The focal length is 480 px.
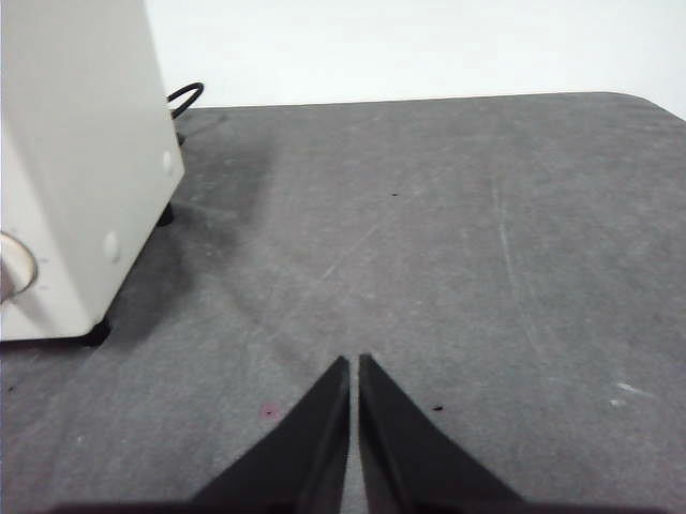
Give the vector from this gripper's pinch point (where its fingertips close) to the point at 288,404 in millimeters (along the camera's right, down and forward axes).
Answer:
(-34, 49, 131)

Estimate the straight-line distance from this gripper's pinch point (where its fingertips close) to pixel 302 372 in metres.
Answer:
0.156

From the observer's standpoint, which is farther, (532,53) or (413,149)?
(532,53)

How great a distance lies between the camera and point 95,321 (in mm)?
264

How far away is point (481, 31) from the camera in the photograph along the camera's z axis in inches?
24.82

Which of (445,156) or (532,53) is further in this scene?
(532,53)

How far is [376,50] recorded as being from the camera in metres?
0.641

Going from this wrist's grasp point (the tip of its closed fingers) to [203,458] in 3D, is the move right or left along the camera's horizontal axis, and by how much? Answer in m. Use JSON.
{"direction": "left", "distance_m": 0.071}

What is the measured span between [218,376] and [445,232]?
0.691 ft

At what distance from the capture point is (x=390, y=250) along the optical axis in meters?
0.372

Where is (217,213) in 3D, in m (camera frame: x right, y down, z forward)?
(-0.118, -0.037, 0.425)

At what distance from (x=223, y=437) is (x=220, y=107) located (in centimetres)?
54.2

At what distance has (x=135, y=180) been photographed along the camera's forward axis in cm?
32.1

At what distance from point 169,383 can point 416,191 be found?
27.8cm

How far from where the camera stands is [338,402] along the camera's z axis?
9.5 centimetres

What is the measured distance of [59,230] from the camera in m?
0.234

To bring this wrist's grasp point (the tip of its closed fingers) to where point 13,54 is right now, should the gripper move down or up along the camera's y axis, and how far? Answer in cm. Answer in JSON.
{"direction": "up", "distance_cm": 11.5}

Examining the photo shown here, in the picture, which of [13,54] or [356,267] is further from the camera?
[356,267]

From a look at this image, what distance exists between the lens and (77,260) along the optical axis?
248 mm

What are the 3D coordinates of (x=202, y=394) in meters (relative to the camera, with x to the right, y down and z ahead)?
(-0.080, 0.075, 0.261)

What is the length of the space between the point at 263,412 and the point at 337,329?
0.234ft

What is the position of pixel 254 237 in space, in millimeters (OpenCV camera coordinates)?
(-79, -15, 391)

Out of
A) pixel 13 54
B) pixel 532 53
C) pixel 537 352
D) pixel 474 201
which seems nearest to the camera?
pixel 13 54

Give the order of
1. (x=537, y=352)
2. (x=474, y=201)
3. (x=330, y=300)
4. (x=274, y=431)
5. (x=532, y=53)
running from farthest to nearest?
(x=532, y=53) → (x=474, y=201) → (x=330, y=300) → (x=537, y=352) → (x=274, y=431)

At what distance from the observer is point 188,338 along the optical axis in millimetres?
297

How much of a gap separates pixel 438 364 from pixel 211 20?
0.545 meters

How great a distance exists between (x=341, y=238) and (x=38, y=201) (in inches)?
8.45
